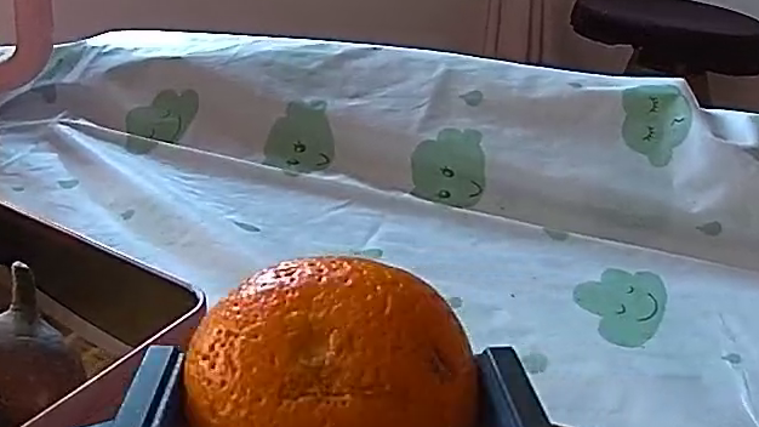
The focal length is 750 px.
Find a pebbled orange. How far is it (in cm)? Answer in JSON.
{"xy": [331, 393], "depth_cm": 9.7}
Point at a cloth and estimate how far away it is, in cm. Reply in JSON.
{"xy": [741, 332], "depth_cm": 28.6}
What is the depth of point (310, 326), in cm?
10.3
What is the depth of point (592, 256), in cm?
35.5
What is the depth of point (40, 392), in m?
0.21
